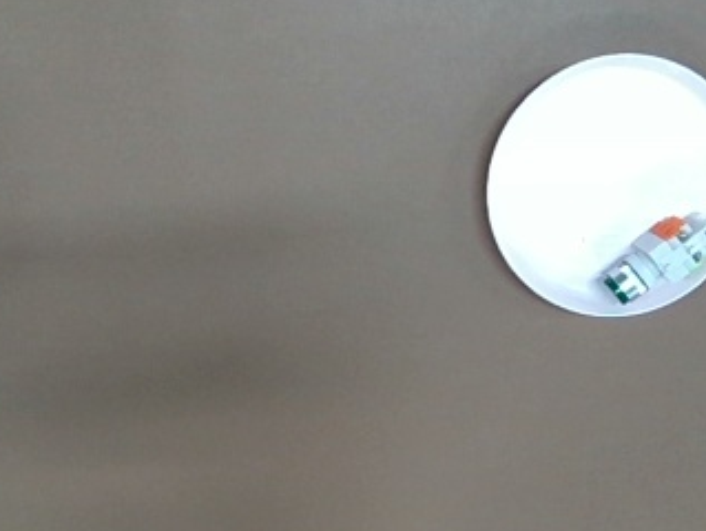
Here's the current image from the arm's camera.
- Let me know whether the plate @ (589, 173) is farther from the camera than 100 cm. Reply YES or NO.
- NO
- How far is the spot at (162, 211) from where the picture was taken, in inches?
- roughly 24.4 in
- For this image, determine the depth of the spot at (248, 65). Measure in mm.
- roughly 600 mm
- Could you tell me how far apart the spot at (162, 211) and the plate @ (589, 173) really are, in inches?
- roughly 12.1 in
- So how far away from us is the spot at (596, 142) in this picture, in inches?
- roughly 24.0 in
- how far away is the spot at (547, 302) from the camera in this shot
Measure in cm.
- roughly 63.7 cm
